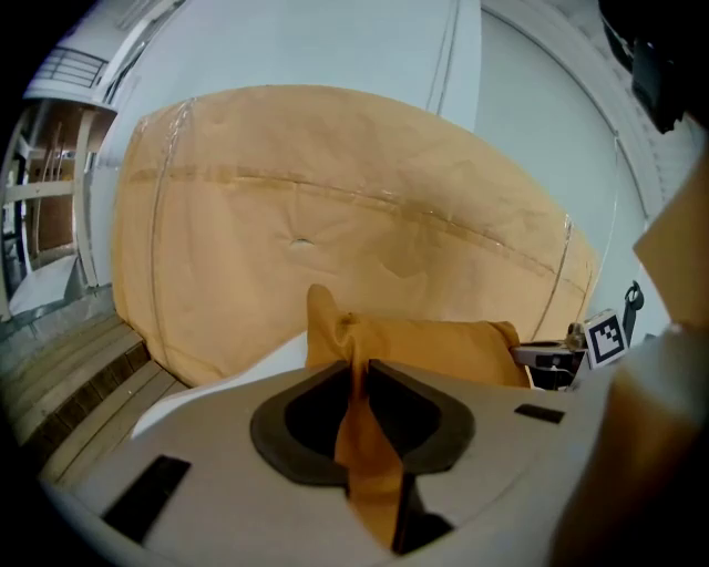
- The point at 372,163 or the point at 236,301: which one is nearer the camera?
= point at 372,163
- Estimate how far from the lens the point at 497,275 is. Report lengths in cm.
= 33.0
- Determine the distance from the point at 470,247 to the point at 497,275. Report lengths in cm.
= 11.2
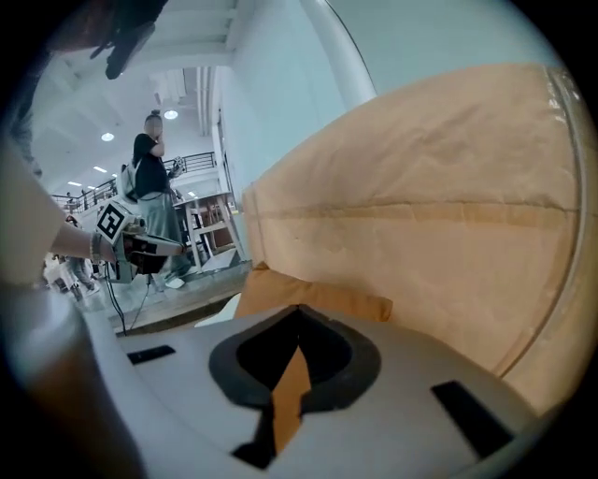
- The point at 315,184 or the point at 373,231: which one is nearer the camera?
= point at 373,231
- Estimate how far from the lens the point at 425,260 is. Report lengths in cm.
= 20.8
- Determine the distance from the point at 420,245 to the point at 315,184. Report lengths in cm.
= 31.0
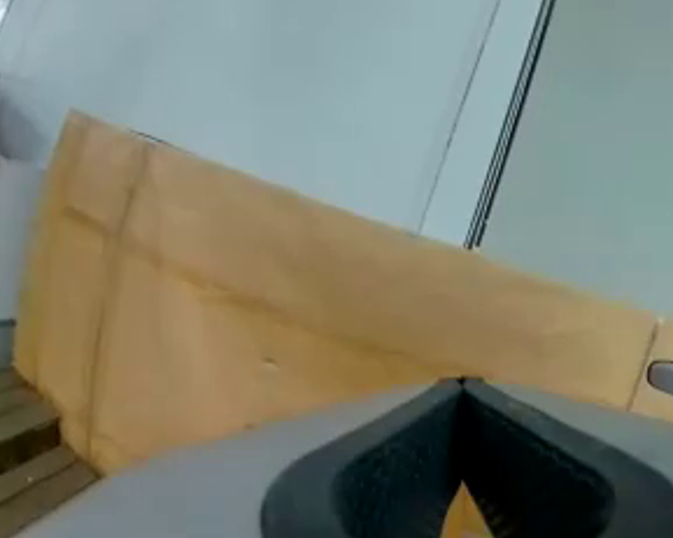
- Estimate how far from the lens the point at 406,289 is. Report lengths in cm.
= 65.9
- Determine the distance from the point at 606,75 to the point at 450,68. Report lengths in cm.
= 44.1
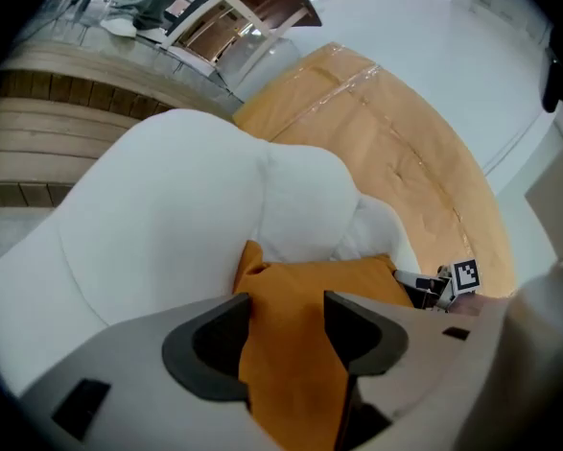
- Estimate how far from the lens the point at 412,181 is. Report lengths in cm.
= 39.9
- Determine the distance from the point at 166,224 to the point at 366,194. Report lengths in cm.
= 57.1
